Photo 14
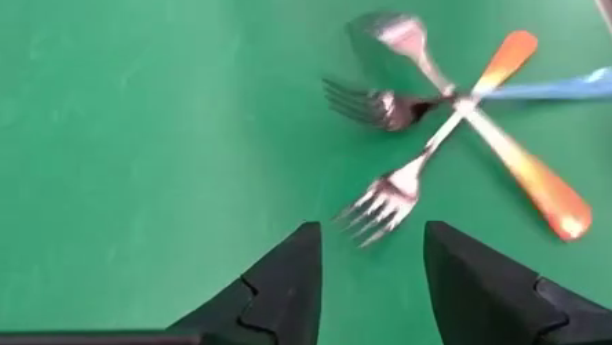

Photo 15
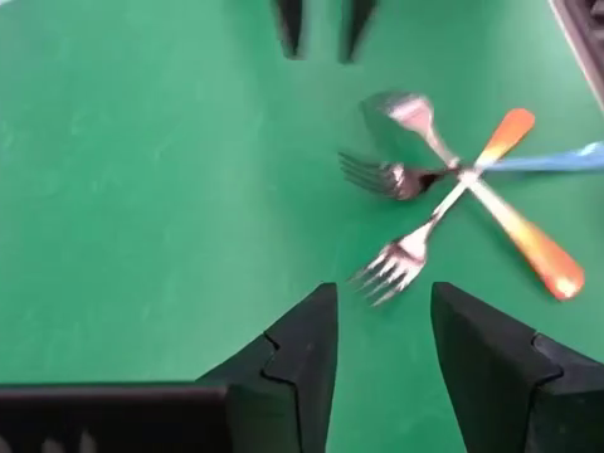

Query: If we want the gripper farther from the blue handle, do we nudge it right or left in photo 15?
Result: left
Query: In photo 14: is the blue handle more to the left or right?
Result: right
